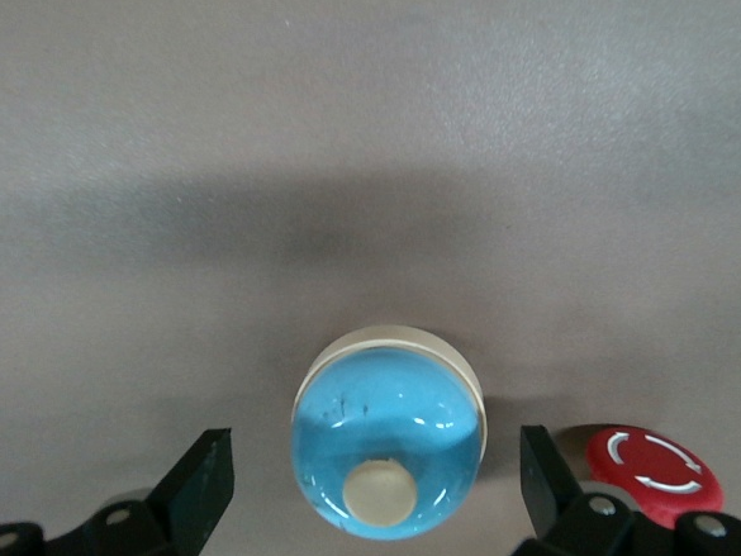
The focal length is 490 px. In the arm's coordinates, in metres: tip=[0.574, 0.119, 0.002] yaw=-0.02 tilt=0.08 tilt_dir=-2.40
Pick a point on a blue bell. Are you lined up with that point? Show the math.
Blue bell: at (388, 447)
Going straight down, the gripper lands at: (375, 436)
Gap right in the picture ≈ 0.008 m
Gap up in the picture ≈ 0.013 m, after correcting for the viewing angle (in raw pixels, the point is below the landing spot)
Picture right, in the arm's axes = (cos(yaw), sin(yaw)) = (cos(-0.02), sin(-0.02)) = (1.000, -0.020)
Picture up, in the arm's axes = (-sin(yaw), cos(yaw)) = (0.020, 1.000)
Move = gap right * picture right + gap up * picture up = 0.008 * (1.000, -0.020) + 0.013 * (0.020, 1.000) = (0.008, 0.013) m
Goal = tip + move = (0.574, 0.119) + (0.008, 0.013) = (0.582, 0.132) m
Distance to move = sqrt(0.008^2 + 0.013^2) = 0.015 m
Lined up (within 0.02 m)? 0.015 < 0.02, so yes
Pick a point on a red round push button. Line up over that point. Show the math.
Red round push button: at (652, 466)
Going straight down, the gripper lands at: (375, 436)
Gap right in the picture ≈ 0.086 m
Gap up in the picture ≈ -0.002 m
Picture right, in the arm's axes = (cos(yaw), sin(yaw)) = (cos(-0.02), sin(-0.02)) = (1.000, -0.020)
Picture up, in the arm's axes = (-sin(yaw), cos(yaw)) = (0.020, 1.000)
Move = gap right * picture right + gap up * picture up = 0.086 * (1.000, -0.020) + (-0.002) * (0.020, 1.000) = (0.086, -0.004) m
Goal = tip + move = (0.574, 0.119) + (0.086, -0.004) = (0.660, 0.115) m
Distance to move = sqrt(0.086^2 + (-0.004)^2) = 0.086 m
Already lined up (within 0.02 m)? 0.086 >= 0.02, so no
